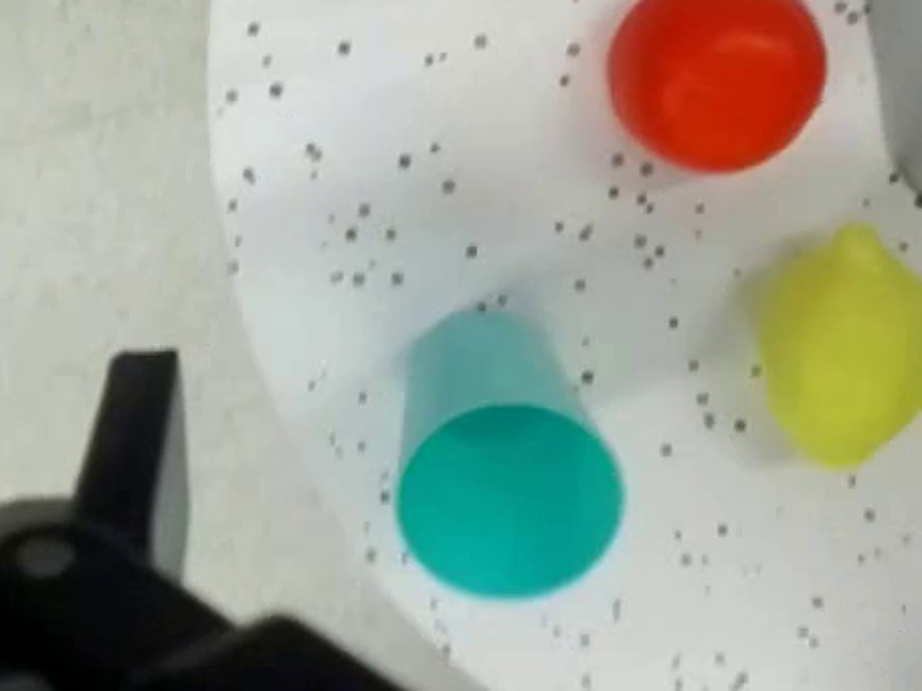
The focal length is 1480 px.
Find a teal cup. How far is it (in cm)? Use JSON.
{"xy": [506, 500], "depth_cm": 30.3}
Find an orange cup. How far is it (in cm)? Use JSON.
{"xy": [720, 45], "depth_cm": 31.1}
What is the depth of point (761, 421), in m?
0.368
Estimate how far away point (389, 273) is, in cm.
36.1
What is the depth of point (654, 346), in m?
0.364
